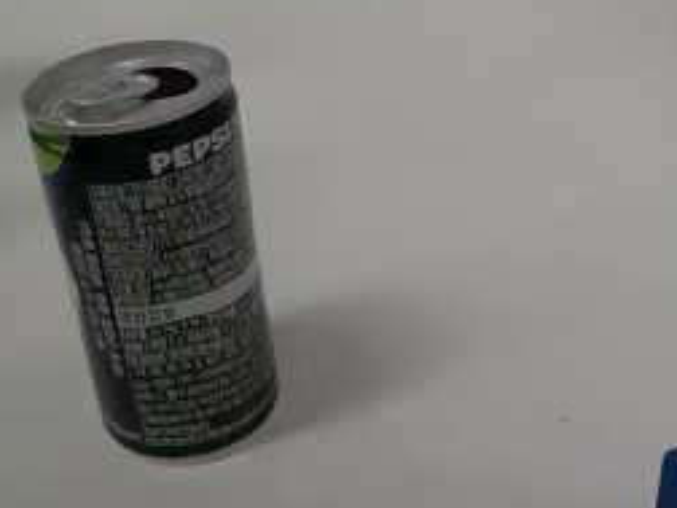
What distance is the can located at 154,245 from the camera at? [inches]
about 10.1 inches
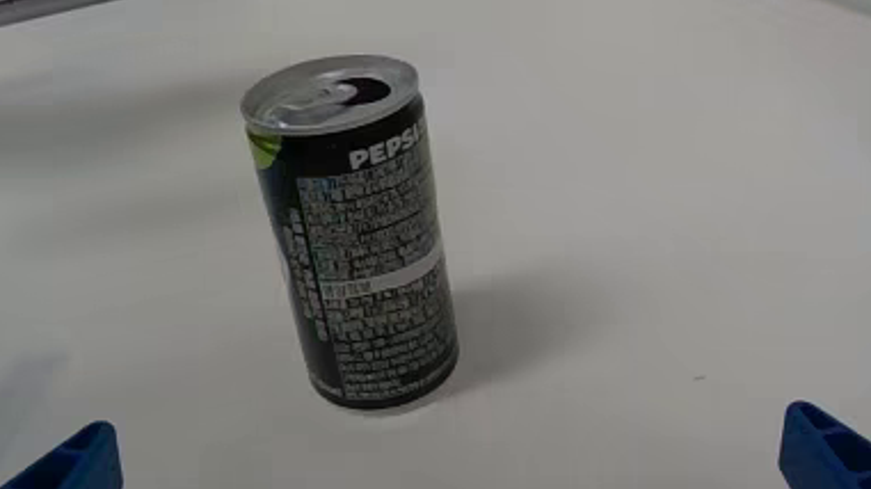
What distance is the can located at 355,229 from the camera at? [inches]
about 10.1 inches
